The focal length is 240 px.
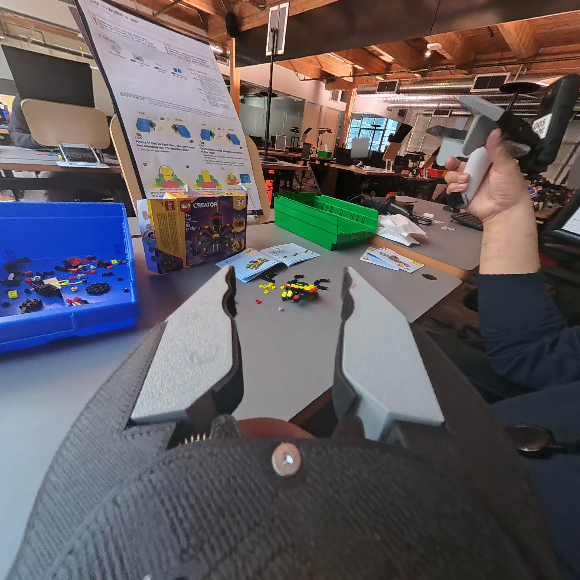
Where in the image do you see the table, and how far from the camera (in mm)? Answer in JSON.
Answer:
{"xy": [282, 345], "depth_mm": 345}

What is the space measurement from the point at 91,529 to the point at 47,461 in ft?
0.801

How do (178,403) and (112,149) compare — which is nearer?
(178,403)

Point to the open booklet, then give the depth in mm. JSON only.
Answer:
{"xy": [266, 259], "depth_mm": 545}

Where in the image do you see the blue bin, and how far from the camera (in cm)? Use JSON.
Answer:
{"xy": [62, 317], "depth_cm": 27.1}

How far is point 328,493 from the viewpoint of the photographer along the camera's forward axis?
0.148ft

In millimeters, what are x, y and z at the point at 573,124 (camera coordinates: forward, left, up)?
(4556, -5308, 3108)

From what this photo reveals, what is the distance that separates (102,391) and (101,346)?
11.87 inches

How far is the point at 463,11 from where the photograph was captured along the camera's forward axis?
9.404 ft

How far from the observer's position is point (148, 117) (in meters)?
0.483

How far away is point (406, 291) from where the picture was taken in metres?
0.537

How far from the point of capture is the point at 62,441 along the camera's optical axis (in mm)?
210

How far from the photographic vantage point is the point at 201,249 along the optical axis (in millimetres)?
506

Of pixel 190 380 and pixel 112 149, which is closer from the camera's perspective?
pixel 190 380

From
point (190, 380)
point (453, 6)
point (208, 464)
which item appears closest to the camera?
point (208, 464)

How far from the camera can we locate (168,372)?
0.072m

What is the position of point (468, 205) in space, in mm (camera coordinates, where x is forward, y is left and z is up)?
(422, -310, 147)

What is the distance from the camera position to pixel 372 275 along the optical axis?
1.920 ft

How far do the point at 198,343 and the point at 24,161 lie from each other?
1972 mm

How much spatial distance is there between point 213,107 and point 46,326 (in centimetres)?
58.7
